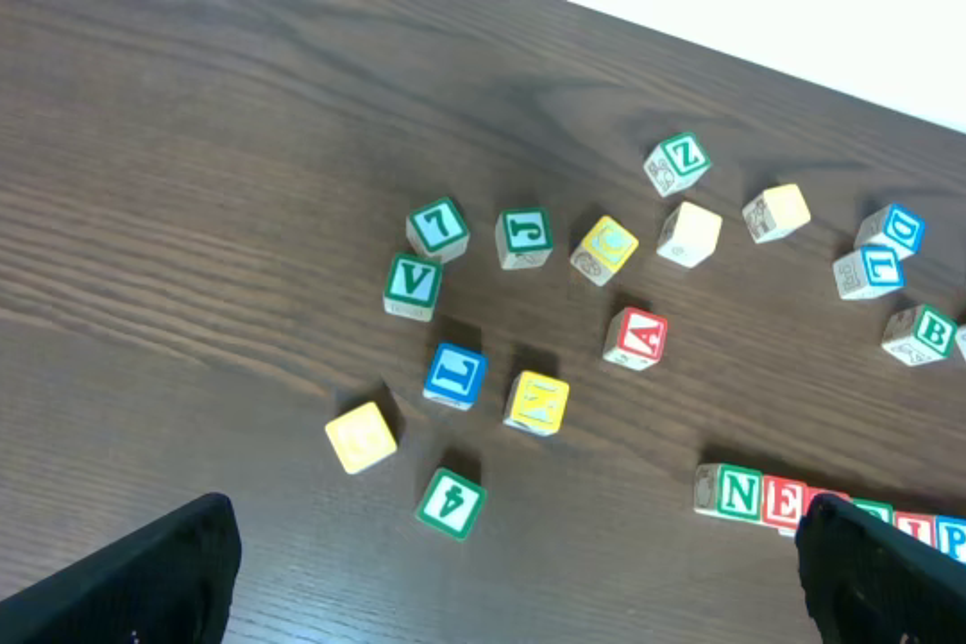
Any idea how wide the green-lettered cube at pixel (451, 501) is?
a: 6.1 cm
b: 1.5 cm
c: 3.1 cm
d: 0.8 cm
c
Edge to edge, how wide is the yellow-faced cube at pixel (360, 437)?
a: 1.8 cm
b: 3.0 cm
b
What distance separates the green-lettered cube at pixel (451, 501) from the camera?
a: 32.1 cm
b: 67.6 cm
a
